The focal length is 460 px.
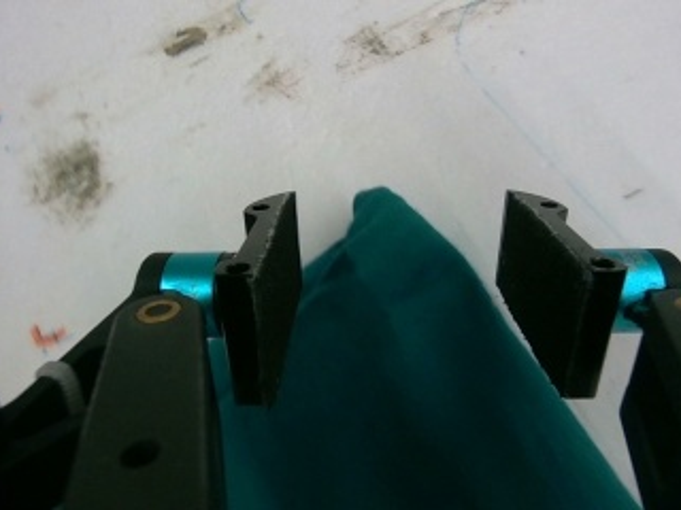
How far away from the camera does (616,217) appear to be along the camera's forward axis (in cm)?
12.1

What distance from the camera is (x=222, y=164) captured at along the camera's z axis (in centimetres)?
15.1

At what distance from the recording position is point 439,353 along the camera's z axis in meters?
0.102

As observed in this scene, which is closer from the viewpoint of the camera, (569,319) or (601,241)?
(569,319)

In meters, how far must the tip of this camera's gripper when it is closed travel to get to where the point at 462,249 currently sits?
0.022

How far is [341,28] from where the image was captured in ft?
0.540

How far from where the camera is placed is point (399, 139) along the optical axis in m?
0.143

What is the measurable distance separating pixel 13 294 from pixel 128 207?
43mm

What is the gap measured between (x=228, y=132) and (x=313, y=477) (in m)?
0.109

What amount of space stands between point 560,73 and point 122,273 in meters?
0.149

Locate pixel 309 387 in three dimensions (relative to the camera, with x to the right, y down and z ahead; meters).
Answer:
(-0.007, 0.030, 0.105)

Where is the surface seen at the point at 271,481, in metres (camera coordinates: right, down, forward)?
(-0.015, 0.049, 0.101)

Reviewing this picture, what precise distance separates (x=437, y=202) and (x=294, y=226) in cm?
4.4

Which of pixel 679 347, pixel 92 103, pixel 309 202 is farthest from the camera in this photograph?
pixel 92 103

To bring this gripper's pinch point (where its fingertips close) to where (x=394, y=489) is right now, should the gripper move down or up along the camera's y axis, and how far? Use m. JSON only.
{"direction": "down", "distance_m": 0.042}

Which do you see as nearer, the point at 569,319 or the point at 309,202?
the point at 569,319

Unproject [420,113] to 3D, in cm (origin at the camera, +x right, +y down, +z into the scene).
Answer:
(2.5, -4.5, 14.5)

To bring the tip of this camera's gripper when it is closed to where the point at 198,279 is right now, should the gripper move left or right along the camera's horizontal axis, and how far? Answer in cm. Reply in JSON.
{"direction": "left", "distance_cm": 3.9}

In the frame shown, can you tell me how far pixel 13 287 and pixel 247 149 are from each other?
8.4cm

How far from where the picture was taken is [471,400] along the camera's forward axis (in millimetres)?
97

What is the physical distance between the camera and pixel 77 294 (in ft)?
0.467

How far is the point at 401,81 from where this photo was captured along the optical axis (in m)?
0.151

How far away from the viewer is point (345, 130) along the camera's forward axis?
148 mm

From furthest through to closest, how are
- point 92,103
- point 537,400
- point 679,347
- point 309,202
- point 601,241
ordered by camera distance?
point 92,103 > point 309,202 > point 601,241 > point 537,400 > point 679,347

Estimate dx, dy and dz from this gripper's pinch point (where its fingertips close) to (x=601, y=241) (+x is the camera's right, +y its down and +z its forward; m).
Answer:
(0.055, -0.010, 0.008)

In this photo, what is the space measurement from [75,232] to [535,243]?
13.7cm

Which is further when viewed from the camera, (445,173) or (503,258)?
(445,173)
